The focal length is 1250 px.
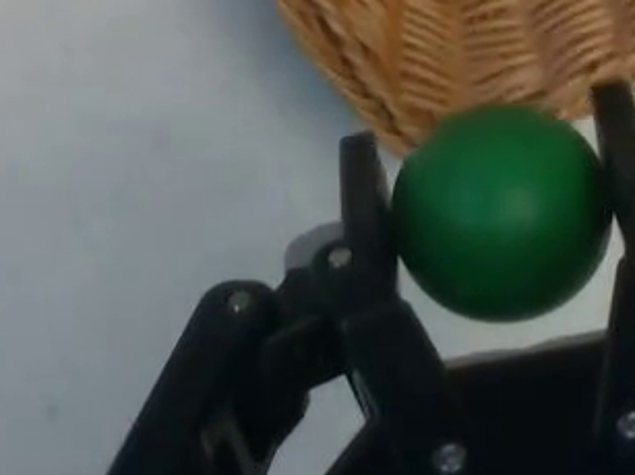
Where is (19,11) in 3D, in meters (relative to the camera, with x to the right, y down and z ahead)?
(-0.101, -0.077, 0.440)

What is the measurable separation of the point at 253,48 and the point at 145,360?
5.32 inches

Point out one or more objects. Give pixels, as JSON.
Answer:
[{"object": "ball", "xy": [503, 215]}]

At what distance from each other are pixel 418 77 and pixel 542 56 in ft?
0.128

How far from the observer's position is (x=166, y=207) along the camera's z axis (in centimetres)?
47.0

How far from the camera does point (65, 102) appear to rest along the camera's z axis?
1.488 feet

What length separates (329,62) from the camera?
0.384 m

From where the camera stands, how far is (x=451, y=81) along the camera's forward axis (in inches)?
15.95

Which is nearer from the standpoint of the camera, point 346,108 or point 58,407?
point 346,108

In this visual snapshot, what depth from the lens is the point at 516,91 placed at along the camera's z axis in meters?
0.394

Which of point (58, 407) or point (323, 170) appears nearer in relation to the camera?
point (323, 170)

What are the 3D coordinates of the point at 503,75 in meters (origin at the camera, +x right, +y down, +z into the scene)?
(0.059, -0.051, 0.401)

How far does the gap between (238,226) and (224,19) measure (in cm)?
7.7

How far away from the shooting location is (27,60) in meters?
0.448

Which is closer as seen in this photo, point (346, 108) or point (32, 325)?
point (346, 108)

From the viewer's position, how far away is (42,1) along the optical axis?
1.439ft

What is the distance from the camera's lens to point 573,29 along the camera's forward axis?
1.293 ft

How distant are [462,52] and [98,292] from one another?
0.561ft
